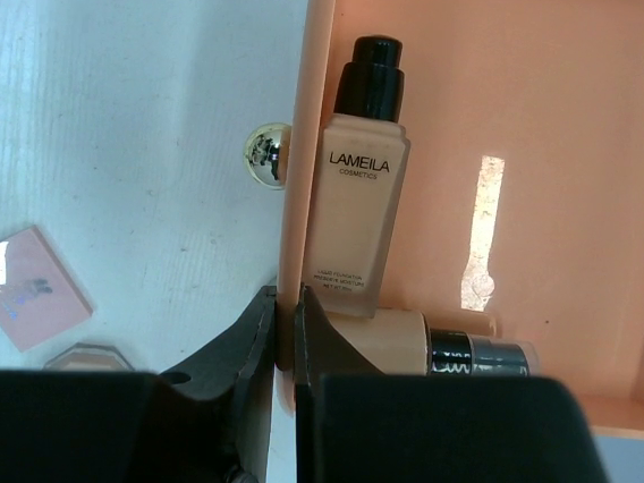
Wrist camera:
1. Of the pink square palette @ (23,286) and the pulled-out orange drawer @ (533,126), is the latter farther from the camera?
no
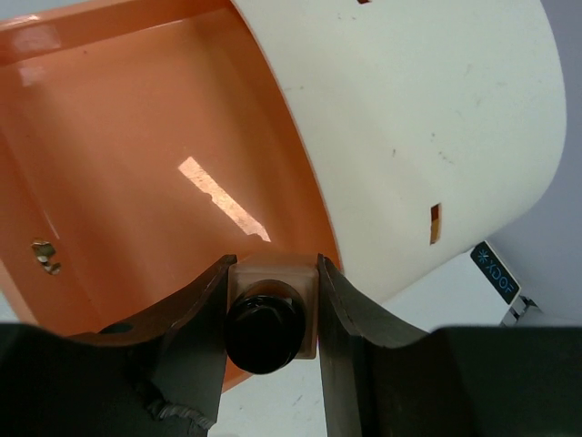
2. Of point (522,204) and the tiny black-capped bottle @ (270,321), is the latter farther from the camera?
no
